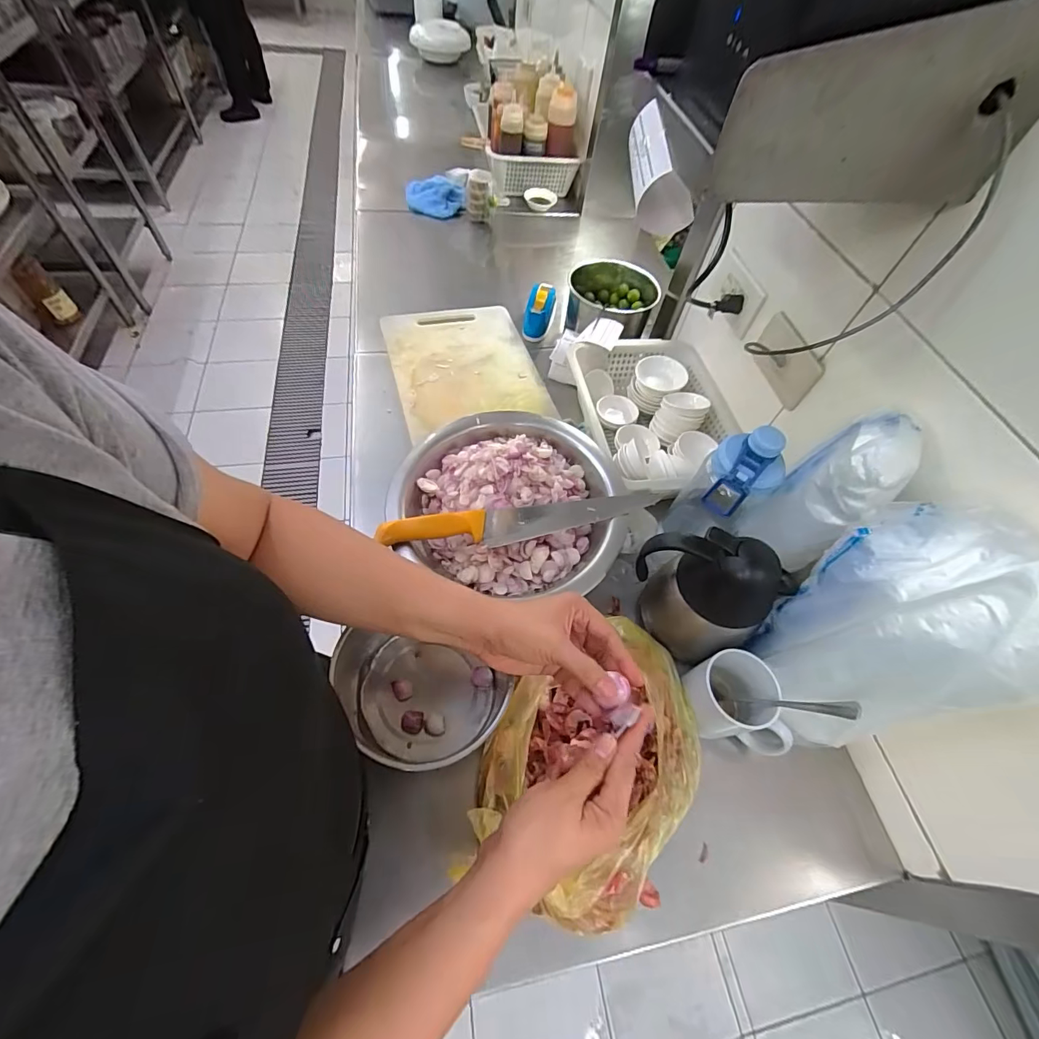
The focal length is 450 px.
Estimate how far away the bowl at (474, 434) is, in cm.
63.3
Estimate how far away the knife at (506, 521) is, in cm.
58.1
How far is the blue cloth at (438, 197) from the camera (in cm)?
114.7
